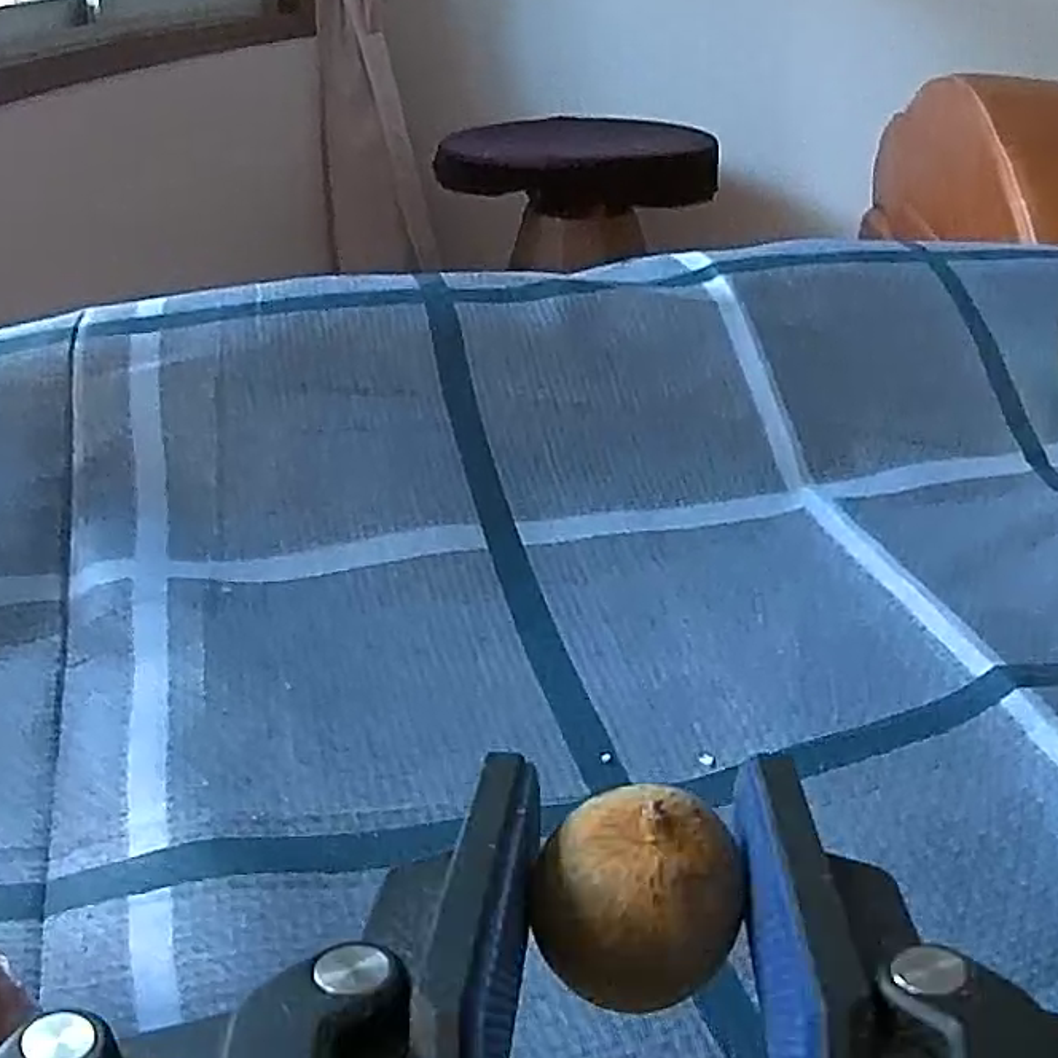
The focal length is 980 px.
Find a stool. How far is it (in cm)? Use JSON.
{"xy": [585, 176], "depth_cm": 190.8}
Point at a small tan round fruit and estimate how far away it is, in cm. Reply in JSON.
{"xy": [638, 888], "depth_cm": 10.1}
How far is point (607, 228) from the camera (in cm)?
203.6
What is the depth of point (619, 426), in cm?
32.2
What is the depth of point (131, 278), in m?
1.582
